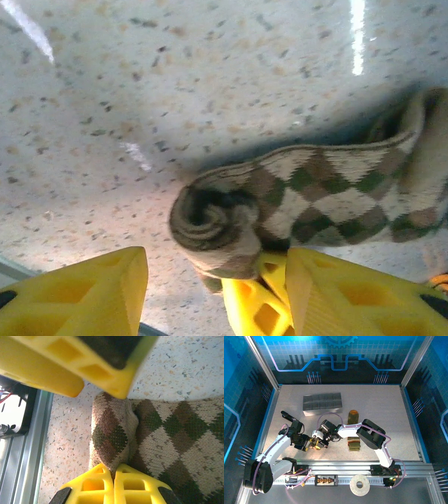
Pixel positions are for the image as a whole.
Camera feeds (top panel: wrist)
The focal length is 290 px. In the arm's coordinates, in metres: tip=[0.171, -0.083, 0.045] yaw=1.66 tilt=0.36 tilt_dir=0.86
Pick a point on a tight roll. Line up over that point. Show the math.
Tight roll: at (212, 226)
Where the gripper would land: (208, 234)
Gap right in the image ≈ 0.001 m
Gap up in the image ≈ 0.003 m
Image right, in the arm's axes = (cos(yaw), sin(yaw)) = (cos(1.66), sin(1.66)) = (-0.089, 0.996)
Image up, in the arm's axes = (-sin(yaw), cos(yaw)) = (-0.996, -0.089)
Move = gap right × image right + gap up × image up = 0.001 × (-0.089, 0.996) + 0.003 × (-0.996, -0.089) = (-0.003, 0.001) m
New position = tip + move = (0.171, -0.083) + (-0.003, 0.001) = (0.168, -0.082) m
Length of the move = √((-0.003)² + 0.001²) = 0.003 m
Lined up before moving (within 0.02 m)? 0.003 < 0.02, so yes
